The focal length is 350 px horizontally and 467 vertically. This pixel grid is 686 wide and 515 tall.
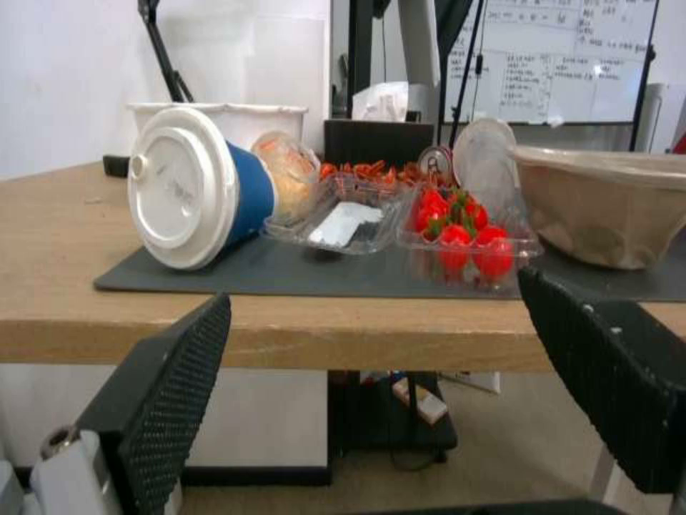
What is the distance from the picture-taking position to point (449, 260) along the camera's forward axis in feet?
0.741

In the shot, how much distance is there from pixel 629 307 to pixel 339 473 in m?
1.076

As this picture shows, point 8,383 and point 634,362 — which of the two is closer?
point 634,362

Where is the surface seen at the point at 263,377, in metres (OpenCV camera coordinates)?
(-0.216, 0.228, 0.931)

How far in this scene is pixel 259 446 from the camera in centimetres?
98.0

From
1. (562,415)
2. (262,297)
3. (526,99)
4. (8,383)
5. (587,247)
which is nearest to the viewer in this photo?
(262,297)

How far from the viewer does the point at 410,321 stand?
0.660ft

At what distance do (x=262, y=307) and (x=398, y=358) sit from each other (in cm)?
8.3

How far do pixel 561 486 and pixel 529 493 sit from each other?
0.345 ft

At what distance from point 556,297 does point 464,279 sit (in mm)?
134

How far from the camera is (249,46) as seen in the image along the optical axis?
0.729 m

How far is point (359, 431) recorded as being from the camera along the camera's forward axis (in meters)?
1.091

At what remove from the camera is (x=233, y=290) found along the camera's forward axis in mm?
225

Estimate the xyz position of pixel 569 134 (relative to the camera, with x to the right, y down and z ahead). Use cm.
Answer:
(184.0, -79.6, 282.3)

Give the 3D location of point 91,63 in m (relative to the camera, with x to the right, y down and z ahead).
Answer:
(-0.535, -0.318, 0.724)

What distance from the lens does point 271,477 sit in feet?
3.284

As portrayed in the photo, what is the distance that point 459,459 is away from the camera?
1113 millimetres

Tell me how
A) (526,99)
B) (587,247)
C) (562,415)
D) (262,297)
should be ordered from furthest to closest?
1. (526,99)
2. (562,415)
3. (587,247)
4. (262,297)

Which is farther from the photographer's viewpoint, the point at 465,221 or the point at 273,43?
the point at 273,43

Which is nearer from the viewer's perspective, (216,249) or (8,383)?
(216,249)

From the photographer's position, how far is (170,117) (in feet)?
0.769

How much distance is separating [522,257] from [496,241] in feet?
0.064

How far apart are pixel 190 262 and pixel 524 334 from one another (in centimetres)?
21.2
